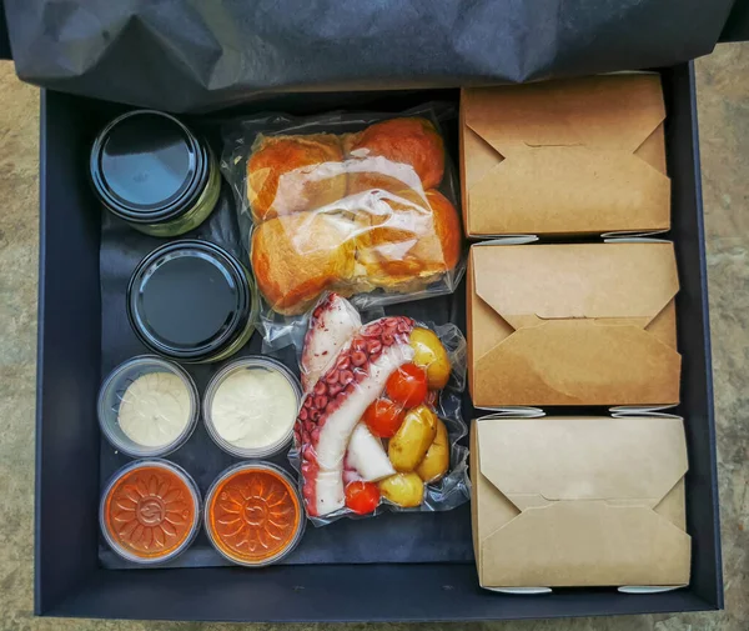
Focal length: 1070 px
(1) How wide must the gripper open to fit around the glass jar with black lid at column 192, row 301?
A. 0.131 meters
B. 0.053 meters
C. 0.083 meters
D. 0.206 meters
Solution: C
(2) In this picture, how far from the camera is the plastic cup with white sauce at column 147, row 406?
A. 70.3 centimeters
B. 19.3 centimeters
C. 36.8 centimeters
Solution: A
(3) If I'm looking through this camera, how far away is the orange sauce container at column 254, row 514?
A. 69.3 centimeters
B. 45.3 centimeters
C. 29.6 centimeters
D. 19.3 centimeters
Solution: A
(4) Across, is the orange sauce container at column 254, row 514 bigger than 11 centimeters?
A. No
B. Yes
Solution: A
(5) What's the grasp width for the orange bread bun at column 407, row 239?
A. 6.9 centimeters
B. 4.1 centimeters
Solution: A
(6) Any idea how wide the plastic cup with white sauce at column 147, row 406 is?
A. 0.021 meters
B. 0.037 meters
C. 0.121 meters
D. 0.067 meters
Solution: D
